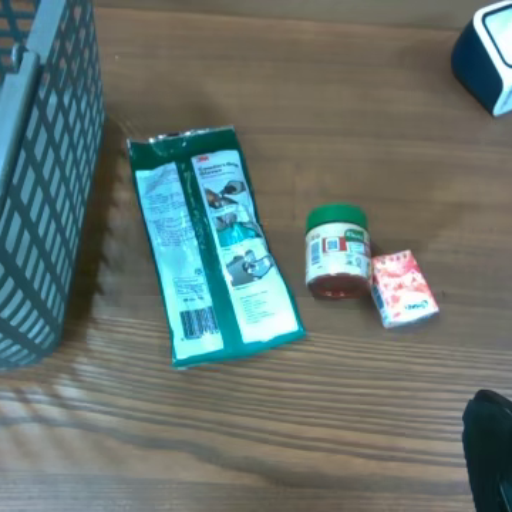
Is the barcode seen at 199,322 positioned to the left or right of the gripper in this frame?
left
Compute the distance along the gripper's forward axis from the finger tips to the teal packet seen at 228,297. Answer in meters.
0.347 m
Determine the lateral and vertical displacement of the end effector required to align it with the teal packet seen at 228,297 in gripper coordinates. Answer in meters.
0.004 m to the right, 0.181 m down
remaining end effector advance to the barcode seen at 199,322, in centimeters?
32.5 cm
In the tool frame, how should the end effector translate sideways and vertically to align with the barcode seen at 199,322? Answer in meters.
0.025 m to the left, 0.196 m down
